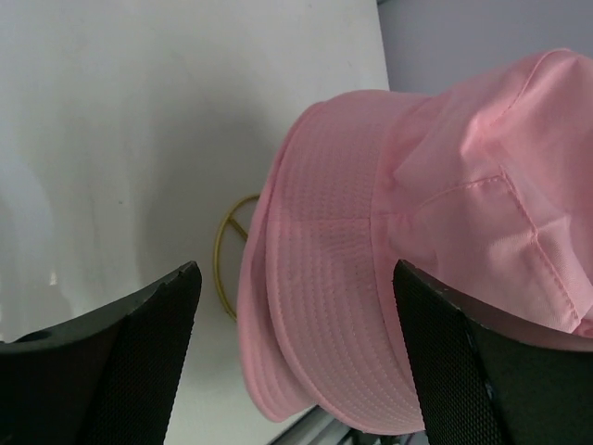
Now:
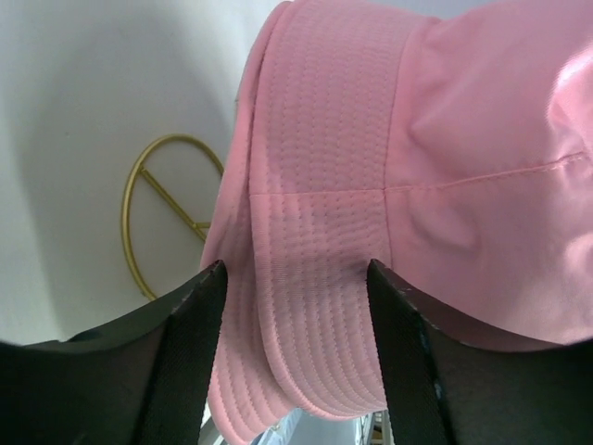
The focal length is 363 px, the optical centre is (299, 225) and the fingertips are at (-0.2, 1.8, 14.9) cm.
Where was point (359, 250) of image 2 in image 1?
[347, 263]
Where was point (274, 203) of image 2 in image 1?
[283, 228]
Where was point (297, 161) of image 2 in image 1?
[303, 200]
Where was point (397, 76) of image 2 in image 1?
[383, 139]
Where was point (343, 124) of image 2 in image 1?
[339, 174]
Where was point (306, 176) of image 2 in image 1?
[308, 210]
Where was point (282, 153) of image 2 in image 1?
[293, 195]
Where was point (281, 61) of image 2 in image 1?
[301, 140]
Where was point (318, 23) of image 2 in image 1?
[333, 114]
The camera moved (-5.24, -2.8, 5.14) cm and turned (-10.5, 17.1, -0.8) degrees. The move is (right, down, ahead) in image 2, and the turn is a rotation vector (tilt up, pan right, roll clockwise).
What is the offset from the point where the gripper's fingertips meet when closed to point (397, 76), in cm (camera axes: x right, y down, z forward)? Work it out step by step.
Same point in image 1: (383, 139)
Lens distortion: small
Without the rotation = (383, 139) rotated by (10.5, -17.1, 0.8) degrees = (276, 68)
Shift in x = 276 − 397 = -121 px
Pixels from centre = 276 − 299 = -23 px
Depth = (focal length × move right − pixels from centre × move ahead) ÷ shift = (363 × (-5.24) − (-23) × 5.14) ÷ (-121) = (-1902.12 − (-118.22)) ÷ (-121) = -1783.9 ÷ (-121) = 14.7 cm
Right of the camera = (x − centre x) × depth ÷ focal length = (397 − 299) × 14.7 ÷ 363 = 4.0 cm
Down from the camera = (y − centre y) × depth ÷ focal length = (76 − 225) × 14.7 ÷ 363 = -6.0 cm
Offset = (right, down, depth) − fingertips = (4.0, -6.0, 14.7) − (-0.2, 1.8, 14.9) = (4.2, -7.8, -0.2) cm
Between the fingers? no
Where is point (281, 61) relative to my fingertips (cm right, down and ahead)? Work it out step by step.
Same point in image 1: (301, 140)
Lens distortion: small
Without the rotation = (301, 140) rotated by (10.5, -17.1, 0.8) degrees = (187, 59)
Shift in x = 187 − 281 = -94 px
Pixels from centre = 187 − 299 = -112 px
Depth = (focal length × move right − pixels from centre × move ahead) ÷ shift = (363 × (-5.24) − (-112) × 5.14) ÷ (-94) = (-1902.12 − (-575.68)) ÷ (-94) = -1326.44 ÷ (-94) = 14.1 cm
Right of the camera = (x − centre x) × depth ÷ focal length = (281 − 299) × 14.1 ÷ 363 = -0.7 cm
Down from the camera = (y − centre y) × depth ÷ focal length = (61 − 225) × 14.1 ÷ 363 = -6.4 cm
Offset = (right, down, depth) − fingertips = (-0.7, -6.4, 14.1) − (-0.2, 1.8, 14.9) = (-0.5, -8.2, -0.8) cm
Between the fingers? no
